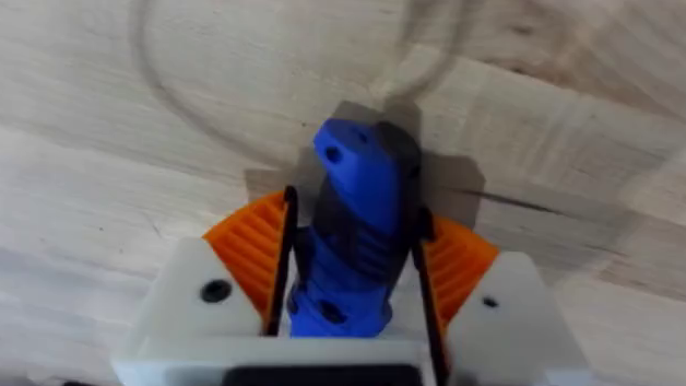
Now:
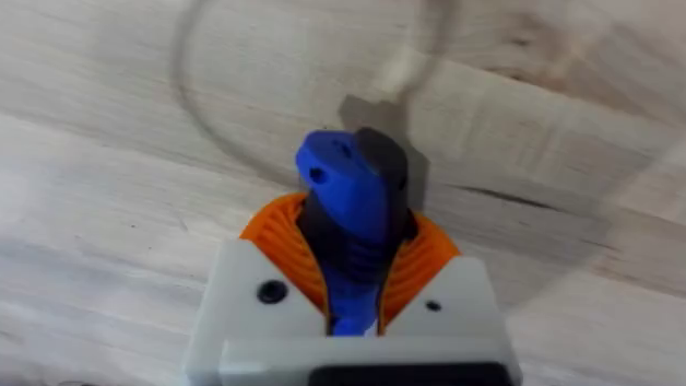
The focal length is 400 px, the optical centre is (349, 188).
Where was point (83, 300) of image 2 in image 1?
[56, 303]
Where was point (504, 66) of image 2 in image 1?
[504, 57]
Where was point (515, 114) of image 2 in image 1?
[515, 110]
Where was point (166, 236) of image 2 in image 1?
[138, 240]
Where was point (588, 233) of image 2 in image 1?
[592, 238]
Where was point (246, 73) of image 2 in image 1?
[213, 65]
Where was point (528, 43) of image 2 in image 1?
[531, 31]
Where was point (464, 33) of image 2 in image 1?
[459, 19]
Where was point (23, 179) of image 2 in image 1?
out of view
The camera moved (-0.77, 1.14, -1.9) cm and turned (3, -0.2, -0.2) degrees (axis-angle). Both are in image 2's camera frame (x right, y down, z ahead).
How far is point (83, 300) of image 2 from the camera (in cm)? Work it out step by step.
Same point in image 1: (56, 303)
Lens distortion: small
Without the rotation = (56, 303) rotated by (-3, 0.2, 0.2) degrees = (53, 325)
Parallax in x = 53 - 83 = -30 px
Pixels from centre = 53 - 349 = -296 px
Depth = (focal length · move right - pixels from centre · move ahead) / parallax = (400 · (-0.77) - (-296) · (-1.9)) / (-30) = (-308 - 562.4) / (-30) = -870.4 / (-30) = 29.0 cm
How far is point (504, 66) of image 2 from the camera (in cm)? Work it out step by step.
Same point in image 1: (504, 57)
Lens distortion: small
Without the rotation = (504, 57) rotated by (-3, 0.2, 0.2) degrees = (504, 80)
Parallax in y = 80 - 66 = 14 px
Pixels from centre = 80 - 188 = -108 px
Depth = (focal length · move down - pixels from centre · move ahead) / parallax = (400 · 1.14 - (-108) · (-1.9)) / 14 = (456 - 205.2) / 14 = 250.8 / 14 = 17.9 cm
